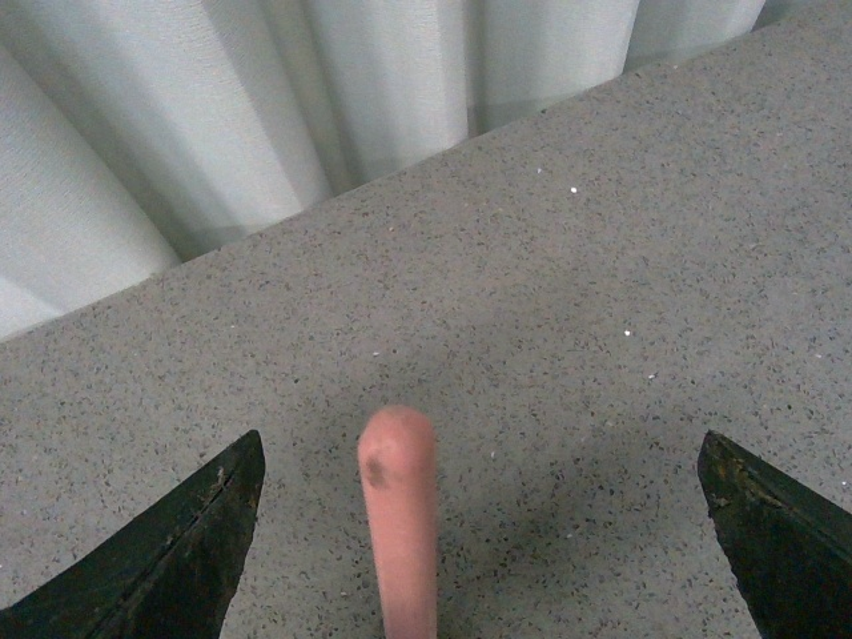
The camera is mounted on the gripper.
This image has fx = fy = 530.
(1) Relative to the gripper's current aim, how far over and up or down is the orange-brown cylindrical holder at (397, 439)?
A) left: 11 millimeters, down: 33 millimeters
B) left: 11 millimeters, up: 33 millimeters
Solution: B)
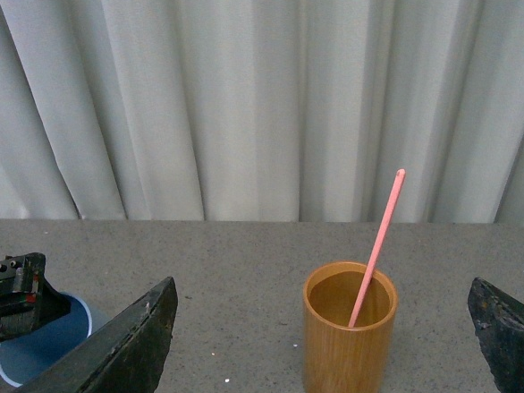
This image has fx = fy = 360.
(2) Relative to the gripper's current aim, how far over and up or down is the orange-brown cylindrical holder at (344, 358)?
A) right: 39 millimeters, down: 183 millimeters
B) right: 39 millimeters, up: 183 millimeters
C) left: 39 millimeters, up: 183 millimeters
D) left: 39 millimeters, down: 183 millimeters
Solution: A)
